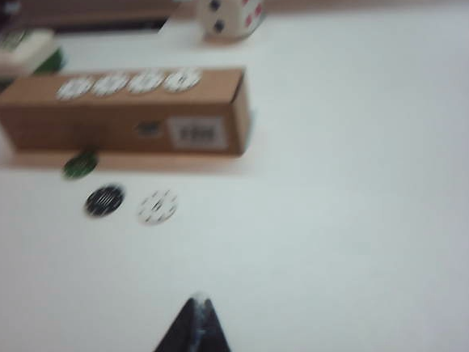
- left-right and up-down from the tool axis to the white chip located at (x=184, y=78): Left: 4.8 centimetres / down: 5.0 centimetres.
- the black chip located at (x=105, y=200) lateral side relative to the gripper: Left.
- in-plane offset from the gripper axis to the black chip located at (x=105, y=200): Left: 12.4 centimetres / down: 14.9 centimetres.
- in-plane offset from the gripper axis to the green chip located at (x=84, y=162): Left: 16.7 centimetres / down: 14.3 centimetres.
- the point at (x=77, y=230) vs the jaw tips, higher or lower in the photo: Higher.
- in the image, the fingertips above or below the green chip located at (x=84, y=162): Below.
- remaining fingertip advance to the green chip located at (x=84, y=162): 28.9 centimetres.
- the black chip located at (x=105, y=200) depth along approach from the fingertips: 22.7 centimetres.
